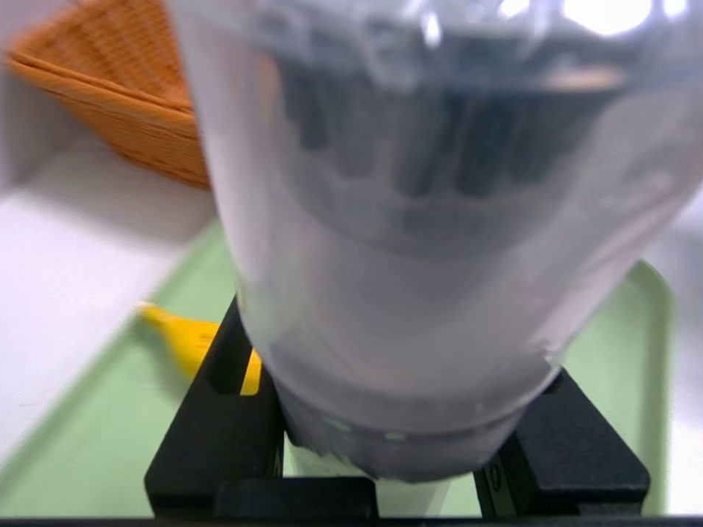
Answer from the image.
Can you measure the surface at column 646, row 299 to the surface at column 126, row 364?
approx. 0.303 m

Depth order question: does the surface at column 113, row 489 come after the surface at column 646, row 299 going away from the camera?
no

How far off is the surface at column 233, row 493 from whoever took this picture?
approx. 0.061 m

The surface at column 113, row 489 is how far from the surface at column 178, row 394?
approx. 0.052 m

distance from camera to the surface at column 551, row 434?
approx. 0.075 m

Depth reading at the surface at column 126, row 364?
approx. 0.252 m

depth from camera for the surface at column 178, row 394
approx. 0.242 m

